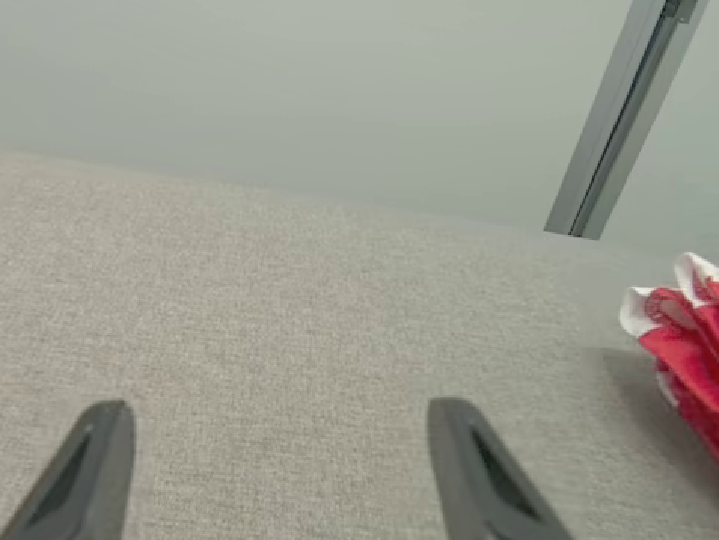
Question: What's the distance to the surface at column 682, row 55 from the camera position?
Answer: About 0.765m.

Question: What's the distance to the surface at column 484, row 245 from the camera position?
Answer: About 0.449m.

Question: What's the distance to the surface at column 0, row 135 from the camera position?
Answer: About 0.744m.

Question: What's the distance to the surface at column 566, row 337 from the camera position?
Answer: About 0.351m.

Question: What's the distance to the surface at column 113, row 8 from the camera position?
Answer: About 0.703m.

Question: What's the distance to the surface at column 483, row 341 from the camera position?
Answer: About 0.333m.

